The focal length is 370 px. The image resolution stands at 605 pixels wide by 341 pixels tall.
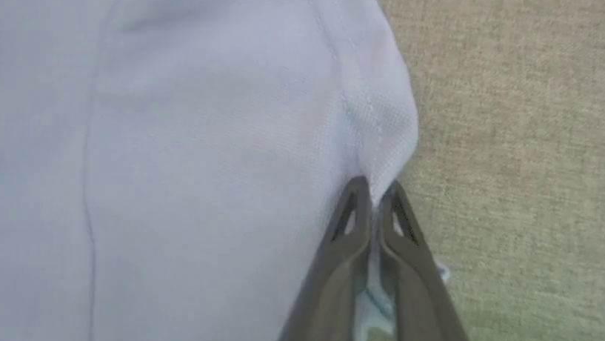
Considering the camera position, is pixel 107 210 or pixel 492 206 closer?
pixel 492 206

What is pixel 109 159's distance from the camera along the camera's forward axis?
11.9 cm

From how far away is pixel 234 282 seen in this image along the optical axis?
104 mm

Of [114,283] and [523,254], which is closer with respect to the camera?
[523,254]

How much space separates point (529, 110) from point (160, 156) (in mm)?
108

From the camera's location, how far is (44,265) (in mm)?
119

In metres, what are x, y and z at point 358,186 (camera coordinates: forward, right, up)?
(0.091, 0.014, -0.004)

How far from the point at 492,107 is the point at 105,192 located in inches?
4.54

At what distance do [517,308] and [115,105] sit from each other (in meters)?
0.13

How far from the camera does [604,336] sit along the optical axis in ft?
0.27

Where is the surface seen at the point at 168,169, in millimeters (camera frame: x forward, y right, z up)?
(115, -39, 1)

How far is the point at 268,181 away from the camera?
0.10m

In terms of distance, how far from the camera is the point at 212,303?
0.344ft

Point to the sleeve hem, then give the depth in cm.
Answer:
[375,133], 9.5 cm

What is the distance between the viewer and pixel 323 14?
10.5cm

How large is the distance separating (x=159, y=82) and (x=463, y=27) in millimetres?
94

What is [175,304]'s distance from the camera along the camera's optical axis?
0.11 m
